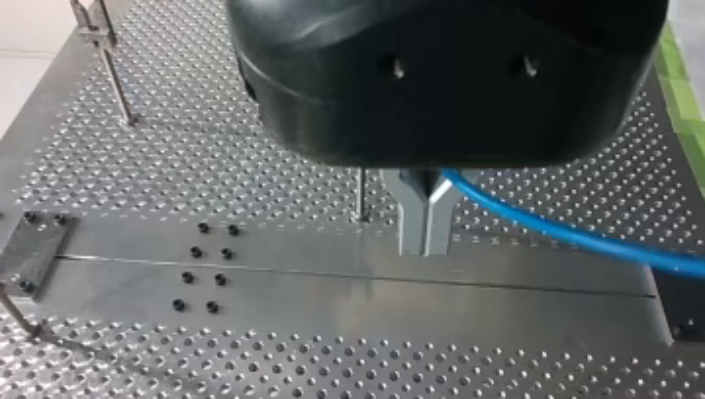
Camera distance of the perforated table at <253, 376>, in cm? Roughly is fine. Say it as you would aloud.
Fifty centimetres

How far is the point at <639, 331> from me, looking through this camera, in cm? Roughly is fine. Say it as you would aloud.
Fifty-three centimetres

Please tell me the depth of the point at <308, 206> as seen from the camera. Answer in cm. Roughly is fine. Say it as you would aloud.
Sixty-three centimetres

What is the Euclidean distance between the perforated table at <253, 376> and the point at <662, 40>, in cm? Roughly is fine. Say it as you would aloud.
Seventy-four centimetres

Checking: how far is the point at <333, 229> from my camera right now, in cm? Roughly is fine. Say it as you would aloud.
Sixty-one centimetres

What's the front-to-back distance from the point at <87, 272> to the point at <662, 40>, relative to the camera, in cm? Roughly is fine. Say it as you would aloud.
Twenty-seven centimetres

